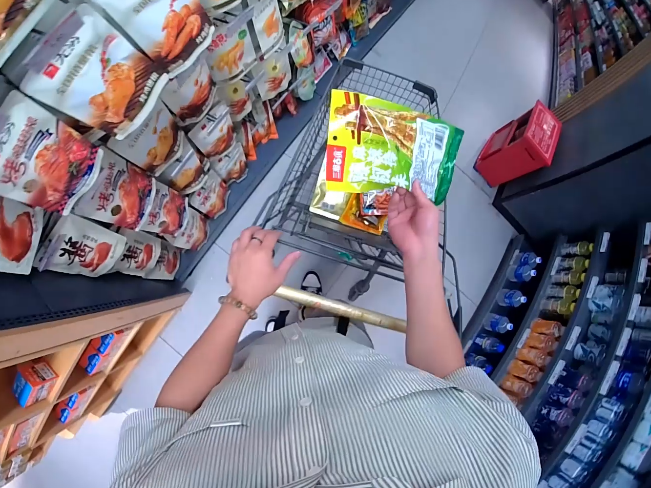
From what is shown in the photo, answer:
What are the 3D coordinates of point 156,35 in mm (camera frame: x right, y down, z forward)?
(-278, -376, 372)

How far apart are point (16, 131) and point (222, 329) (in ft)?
1.587

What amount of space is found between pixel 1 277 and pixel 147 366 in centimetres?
129.0

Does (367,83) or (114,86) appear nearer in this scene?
(114,86)

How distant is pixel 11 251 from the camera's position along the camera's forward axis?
0.341 meters

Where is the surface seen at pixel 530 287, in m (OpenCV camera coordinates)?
(1.135, 0.236, 1.345)

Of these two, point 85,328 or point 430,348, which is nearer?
point 430,348

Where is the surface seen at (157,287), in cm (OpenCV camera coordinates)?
(-80.2, 22.3, 128.0)

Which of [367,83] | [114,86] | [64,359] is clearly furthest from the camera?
[367,83]

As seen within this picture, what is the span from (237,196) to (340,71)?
0.760m

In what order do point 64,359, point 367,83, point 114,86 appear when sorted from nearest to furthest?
1. point 114,86
2. point 64,359
3. point 367,83

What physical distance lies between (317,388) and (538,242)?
1640mm

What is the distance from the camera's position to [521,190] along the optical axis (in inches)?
57.51

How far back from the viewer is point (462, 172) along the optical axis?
1.761m

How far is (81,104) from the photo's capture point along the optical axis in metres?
0.331

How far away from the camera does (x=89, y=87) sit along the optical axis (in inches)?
12.54

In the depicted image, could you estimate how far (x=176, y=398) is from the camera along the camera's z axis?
0.364 metres

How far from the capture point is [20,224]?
13.94 inches

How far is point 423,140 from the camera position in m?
0.486

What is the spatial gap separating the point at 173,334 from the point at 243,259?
1312mm

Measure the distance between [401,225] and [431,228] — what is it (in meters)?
0.052

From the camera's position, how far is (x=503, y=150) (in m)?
1.434
